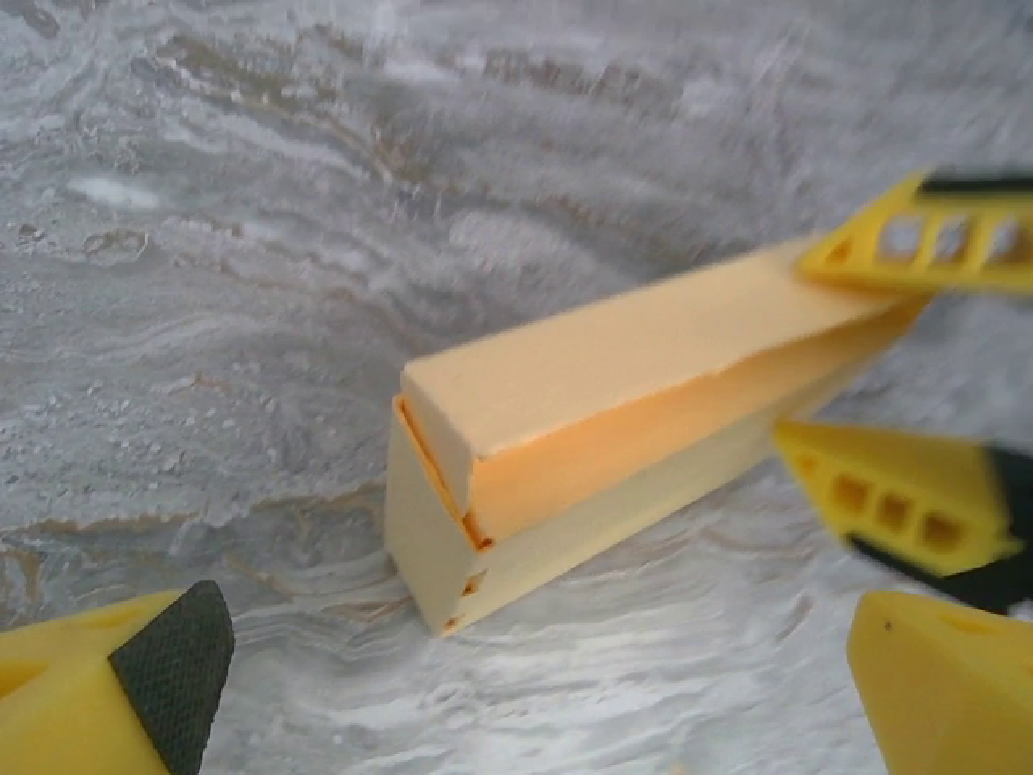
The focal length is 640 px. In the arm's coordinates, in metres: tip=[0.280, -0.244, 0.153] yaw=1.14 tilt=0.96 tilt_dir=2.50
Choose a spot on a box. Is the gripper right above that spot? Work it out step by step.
Box: pixel (614, 420)
Spot straight below the gripper: (419, 678)
Error right in the image ≈ 0.022 m
Error up in the image ≈ 0.043 m
Image right, in the arm's axes = (cos(yaw), sin(yaw)) = (cos(1.14), sin(1.14)) = (0.418, 0.909)
Image up, in the arm's axes = (-sin(yaw), cos(yaw)) = (-0.909, 0.418)
Move = error right × image right + error up × image up = 0.022 × (0.418, 0.909) + 0.043 × (-0.909, 0.418) = (-0.030, 0.038) m
New position = tip + move = (0.280, -0.244) + (-0.030, 0.038) = (0.250, -0.206) m
Distance to move = √((-0.030)² + 0.038²) = 0.048 m
Lined up (within 0.02 m)? 0.048 ≥ 0.02, so no
